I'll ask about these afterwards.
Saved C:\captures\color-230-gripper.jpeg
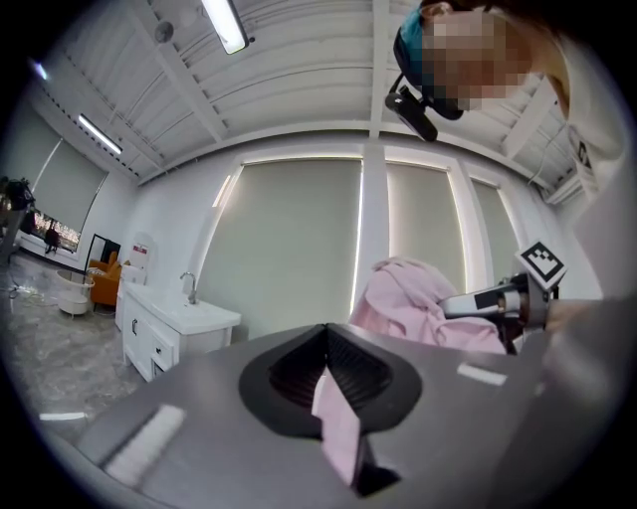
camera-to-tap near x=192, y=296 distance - 0.99 meters
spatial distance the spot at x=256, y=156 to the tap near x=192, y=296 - 1.69 meters
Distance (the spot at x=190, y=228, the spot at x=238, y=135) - 1.24 meters
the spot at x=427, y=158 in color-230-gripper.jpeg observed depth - 1.25 meters
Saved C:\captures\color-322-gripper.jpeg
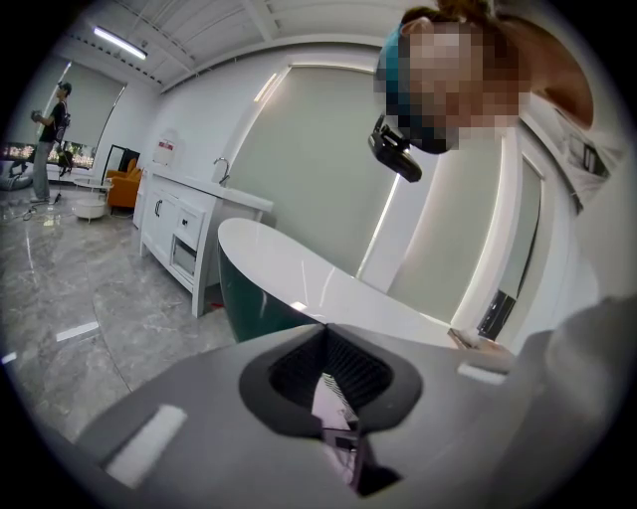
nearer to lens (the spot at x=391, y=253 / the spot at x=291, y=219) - The spot at x=391, y=253
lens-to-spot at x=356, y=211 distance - 1.10 meters
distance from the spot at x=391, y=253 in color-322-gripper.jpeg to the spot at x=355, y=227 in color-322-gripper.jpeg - 0.33 meters
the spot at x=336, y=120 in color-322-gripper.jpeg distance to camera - 1.05 meters
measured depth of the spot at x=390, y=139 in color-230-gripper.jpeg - 1.28 meters
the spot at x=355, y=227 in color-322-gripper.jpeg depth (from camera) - 1.12 meters
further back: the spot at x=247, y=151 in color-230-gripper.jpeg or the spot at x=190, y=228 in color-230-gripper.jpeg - The spot at x=247, y=151 in color-230-gripper.jpeg
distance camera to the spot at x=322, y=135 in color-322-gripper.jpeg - 1.09 meters
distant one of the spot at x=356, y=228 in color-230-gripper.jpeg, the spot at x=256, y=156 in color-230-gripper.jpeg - The spot at x=256, y=156 in color-230-gripper.jpeg
